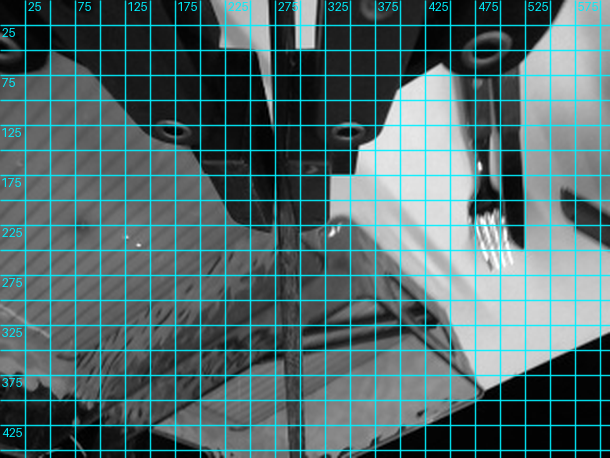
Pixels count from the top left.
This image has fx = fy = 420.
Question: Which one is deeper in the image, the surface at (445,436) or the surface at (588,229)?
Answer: The surface at (445,436)

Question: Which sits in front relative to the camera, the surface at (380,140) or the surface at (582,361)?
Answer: The surface at (380,140)

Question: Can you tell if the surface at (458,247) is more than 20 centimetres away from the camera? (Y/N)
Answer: Y

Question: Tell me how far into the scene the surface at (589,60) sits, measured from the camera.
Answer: Approx. 22.7 centimetres

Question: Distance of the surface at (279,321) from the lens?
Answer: Approx. 24.8 centimetres

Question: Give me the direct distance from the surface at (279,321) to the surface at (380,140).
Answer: Approx. 12.4 centimetres

